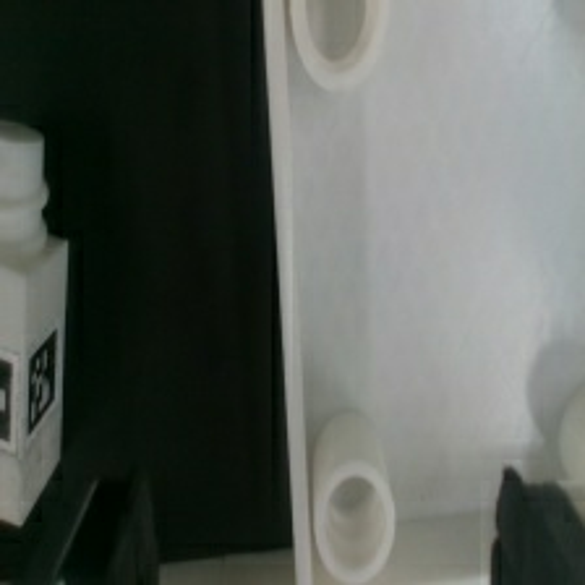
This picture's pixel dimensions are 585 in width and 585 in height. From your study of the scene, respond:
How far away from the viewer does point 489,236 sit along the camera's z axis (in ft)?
0.58

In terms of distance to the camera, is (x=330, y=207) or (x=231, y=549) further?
(x=231, y=549)

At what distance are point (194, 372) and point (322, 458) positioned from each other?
0.06 m

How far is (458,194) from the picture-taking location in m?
0.17

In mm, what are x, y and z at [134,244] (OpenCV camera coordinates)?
(-70, -11, 179)

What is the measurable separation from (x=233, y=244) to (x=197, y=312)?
0.080ft

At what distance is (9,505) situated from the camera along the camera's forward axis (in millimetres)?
166

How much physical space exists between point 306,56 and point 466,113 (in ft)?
0.23

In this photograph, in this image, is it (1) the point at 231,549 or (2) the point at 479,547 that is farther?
(1) the point at 231,549

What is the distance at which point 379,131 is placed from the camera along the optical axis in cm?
17.0

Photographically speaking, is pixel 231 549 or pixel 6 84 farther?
pixel 231 549

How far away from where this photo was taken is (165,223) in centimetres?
17.8

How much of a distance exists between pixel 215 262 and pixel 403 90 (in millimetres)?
89

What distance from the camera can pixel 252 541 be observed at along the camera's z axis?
0.669 ft

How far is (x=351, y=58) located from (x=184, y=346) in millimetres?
101

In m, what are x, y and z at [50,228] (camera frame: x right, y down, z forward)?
(-0.106, -0.014, 0.178)

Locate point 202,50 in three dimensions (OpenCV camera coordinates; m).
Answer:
(-0.038, -0.054, 0.166)

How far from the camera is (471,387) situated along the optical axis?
186 millimetres

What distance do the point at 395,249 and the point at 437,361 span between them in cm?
3.5

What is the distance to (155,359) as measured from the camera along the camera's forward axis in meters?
0.19

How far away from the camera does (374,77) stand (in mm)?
166
